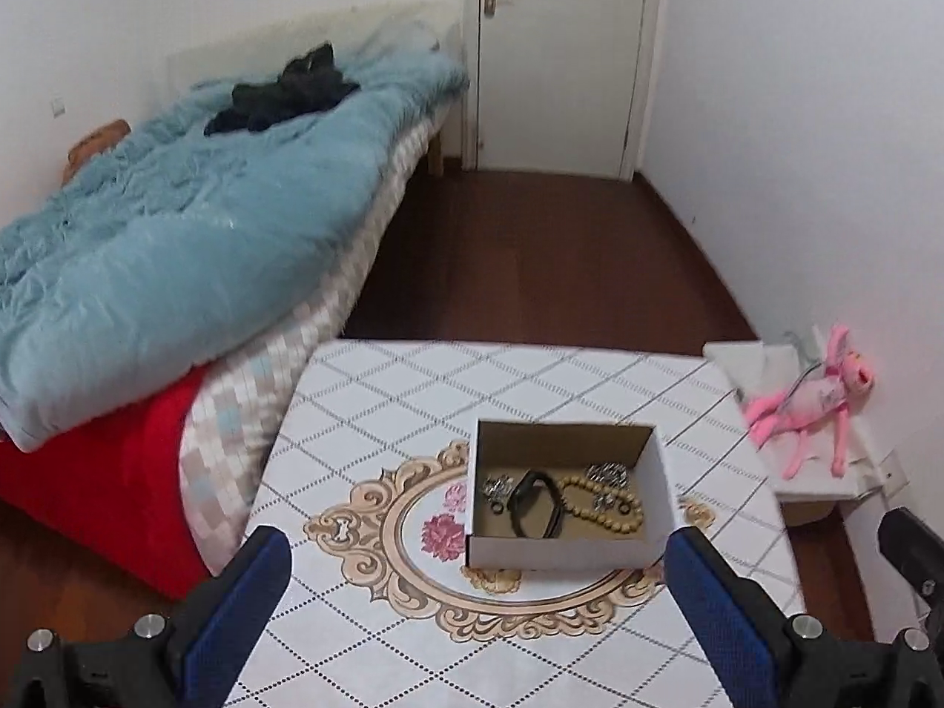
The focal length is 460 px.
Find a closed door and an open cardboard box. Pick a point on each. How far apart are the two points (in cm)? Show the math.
Closed door: pixel (560, 27), depth ≈ 158.3 cm
Open cardboard box: pixel (563, 548), depth ≈ 34.5 cm
Difference across the image ≈ 188.2 cm
Depth difference = 158.3 - 34.5 = 123.8 cm
Straight-line distance = √(difference across the image² + depth difference²) = √(188.2² + 123.8²) = 225.3 cm
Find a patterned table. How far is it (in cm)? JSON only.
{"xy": [509, 693], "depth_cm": 30.8}
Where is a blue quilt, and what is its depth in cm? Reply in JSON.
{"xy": [173, 249], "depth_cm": 44.6}
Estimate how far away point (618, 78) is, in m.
1.759
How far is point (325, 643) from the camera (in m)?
0.329
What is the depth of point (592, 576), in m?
0.379
